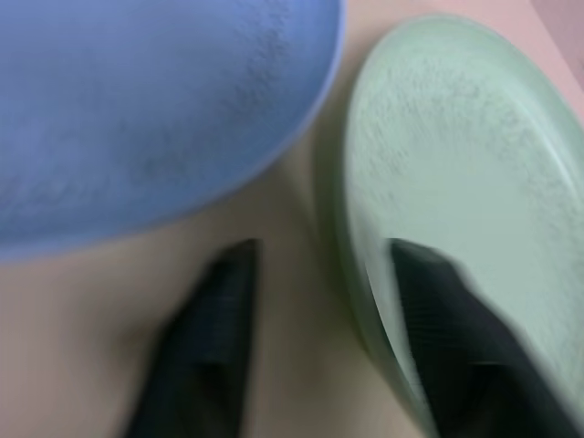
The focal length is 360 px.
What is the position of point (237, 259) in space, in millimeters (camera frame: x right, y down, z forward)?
(-13, 9, 87)

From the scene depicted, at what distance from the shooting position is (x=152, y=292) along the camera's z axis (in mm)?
82

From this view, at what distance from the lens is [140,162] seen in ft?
0.31

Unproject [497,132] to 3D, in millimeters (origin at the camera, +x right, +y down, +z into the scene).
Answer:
(110, -47, 192)

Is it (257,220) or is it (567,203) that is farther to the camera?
(567,203)

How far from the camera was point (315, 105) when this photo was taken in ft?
0.40

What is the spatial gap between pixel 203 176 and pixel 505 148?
0.17 meters

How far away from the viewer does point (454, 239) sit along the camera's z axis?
15.3cm

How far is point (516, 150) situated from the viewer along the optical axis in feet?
0.65

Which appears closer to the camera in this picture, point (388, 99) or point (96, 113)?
point (96, 113)

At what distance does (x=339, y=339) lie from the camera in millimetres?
103

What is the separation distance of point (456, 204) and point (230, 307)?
12.3 centimetres

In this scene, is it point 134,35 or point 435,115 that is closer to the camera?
point 134,35

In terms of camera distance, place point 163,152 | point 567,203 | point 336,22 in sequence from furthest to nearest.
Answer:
point 567,203 > point 336,22 > point 163,152

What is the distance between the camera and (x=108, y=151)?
0.299 ft

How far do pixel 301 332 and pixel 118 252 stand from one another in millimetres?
51

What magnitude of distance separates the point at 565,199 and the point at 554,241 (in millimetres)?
35

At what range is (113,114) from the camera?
95 mm

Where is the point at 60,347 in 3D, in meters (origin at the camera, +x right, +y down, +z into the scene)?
(-0.048, 0.026, 0.074)

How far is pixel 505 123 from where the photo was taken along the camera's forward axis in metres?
0.20

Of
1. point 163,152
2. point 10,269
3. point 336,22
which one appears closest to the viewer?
point 10,269

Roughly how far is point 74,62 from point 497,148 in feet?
0.62
